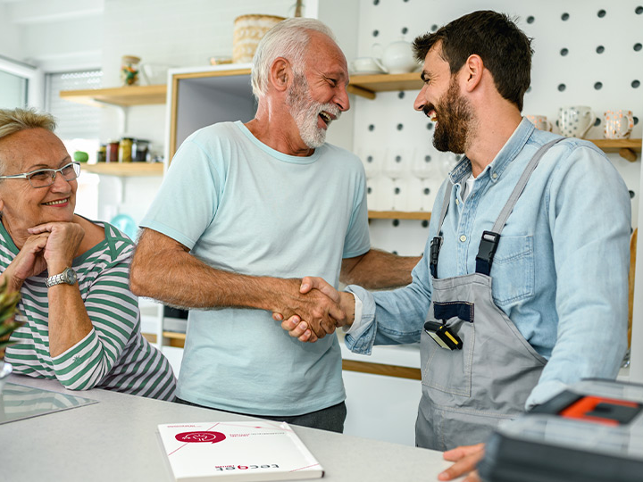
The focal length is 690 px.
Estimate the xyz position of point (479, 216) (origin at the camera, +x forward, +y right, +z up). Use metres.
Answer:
(1.45, 0.33, 0.05)

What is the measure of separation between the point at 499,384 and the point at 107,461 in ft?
2.39

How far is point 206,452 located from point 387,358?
5.92ft

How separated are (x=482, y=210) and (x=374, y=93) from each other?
6.38 feet

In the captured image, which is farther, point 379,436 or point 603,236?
point 379,436

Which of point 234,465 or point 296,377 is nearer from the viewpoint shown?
point 234,465

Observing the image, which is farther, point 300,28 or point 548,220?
point 300,28

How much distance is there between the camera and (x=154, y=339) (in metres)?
3.64

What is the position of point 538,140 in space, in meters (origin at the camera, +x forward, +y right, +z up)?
(1.43, 0.45, 0.21)

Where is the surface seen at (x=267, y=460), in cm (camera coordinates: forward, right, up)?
(103, -8, -33)

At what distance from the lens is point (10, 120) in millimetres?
1799

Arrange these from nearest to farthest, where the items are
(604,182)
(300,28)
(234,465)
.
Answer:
(234,465), (604,182), (300,28)

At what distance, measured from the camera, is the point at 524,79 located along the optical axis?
1537 mm

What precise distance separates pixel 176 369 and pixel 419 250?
1395 mm

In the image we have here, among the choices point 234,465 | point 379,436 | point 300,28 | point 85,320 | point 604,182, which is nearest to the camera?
point 234,465

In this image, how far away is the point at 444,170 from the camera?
299cm

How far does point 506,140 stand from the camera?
151cm

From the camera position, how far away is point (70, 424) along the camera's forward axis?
1.23 metres

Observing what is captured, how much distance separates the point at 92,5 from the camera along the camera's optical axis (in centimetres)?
535

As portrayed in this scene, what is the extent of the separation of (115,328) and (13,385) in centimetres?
25

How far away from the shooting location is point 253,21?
10.8 feet

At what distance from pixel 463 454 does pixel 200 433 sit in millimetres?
431

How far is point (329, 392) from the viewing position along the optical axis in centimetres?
176
